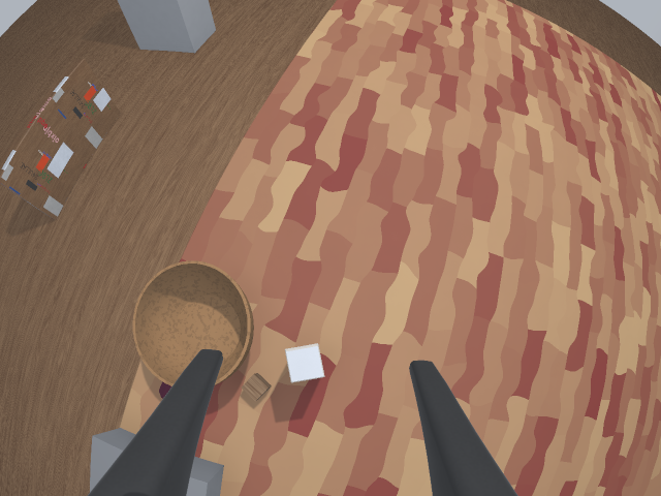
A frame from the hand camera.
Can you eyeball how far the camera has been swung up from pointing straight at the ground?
roughly 19°

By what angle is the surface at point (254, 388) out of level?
roughly 0°

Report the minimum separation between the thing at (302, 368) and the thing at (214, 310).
roughly 1.4 inches

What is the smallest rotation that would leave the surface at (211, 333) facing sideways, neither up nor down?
roughly 90°

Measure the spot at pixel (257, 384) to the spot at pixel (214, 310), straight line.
roughly 3.8 inches

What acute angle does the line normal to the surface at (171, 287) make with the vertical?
roughly 70°

